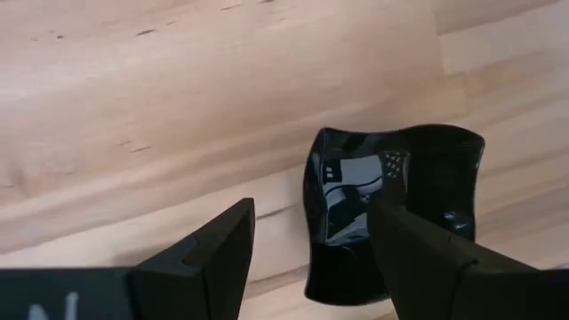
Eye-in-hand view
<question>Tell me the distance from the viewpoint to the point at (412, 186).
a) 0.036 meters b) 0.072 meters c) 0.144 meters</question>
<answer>c</answer>
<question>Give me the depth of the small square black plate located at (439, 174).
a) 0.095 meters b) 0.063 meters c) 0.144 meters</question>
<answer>c</answer>
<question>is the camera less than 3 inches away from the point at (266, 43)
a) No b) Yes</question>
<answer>a</answer>
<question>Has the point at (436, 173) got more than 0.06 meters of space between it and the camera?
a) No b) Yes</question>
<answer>b</answer>
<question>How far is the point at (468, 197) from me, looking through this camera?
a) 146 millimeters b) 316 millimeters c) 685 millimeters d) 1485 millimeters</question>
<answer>a</answer>
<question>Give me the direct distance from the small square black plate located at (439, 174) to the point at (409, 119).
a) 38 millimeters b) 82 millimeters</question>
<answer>a</answer>
